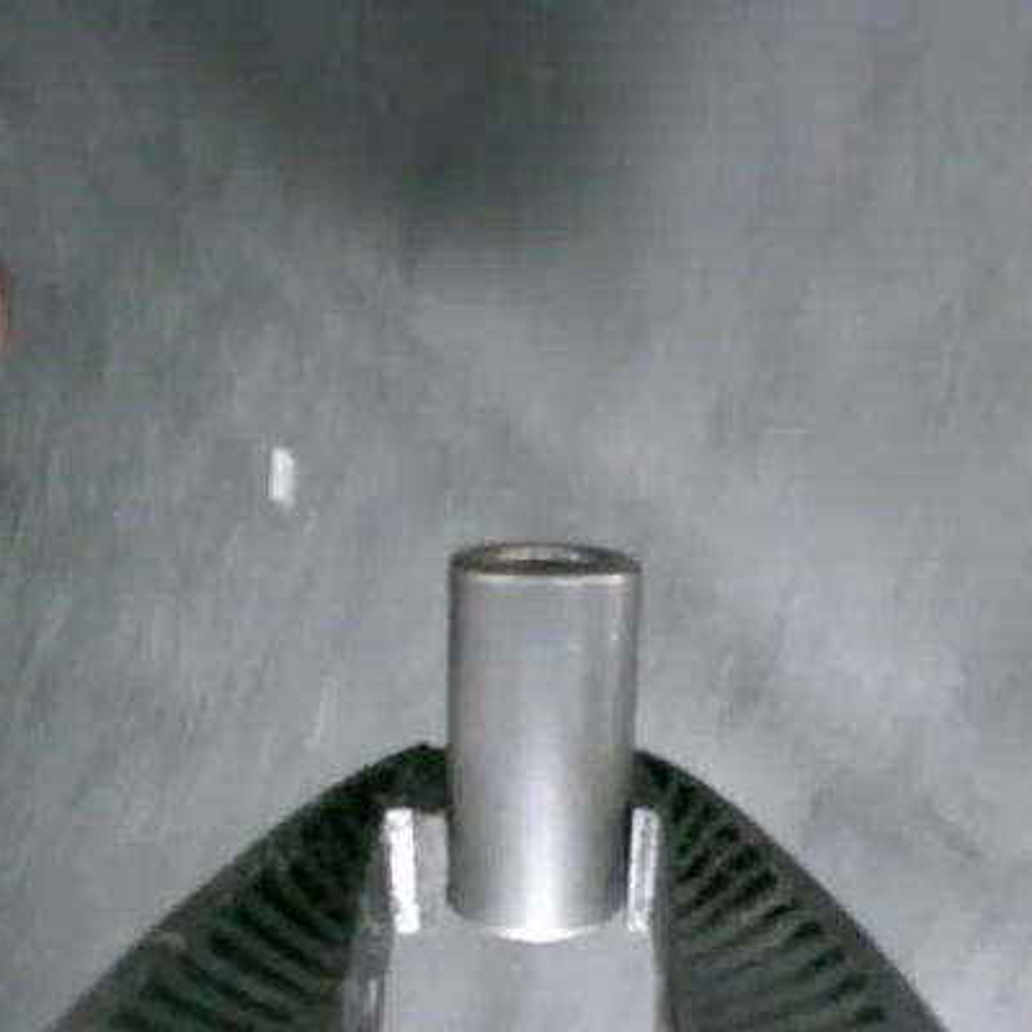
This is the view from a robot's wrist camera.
Input: Along whichever side is longest, how long is the grey sleeve? Use a full sentence.
Output: The longest measurement of the grey sleeve is around 4.2 cm.
Input: The grey sleeve — how wide is it in reality? Use a full sentence.
Output: For the grey sleeve, the width is 2.0 cm.
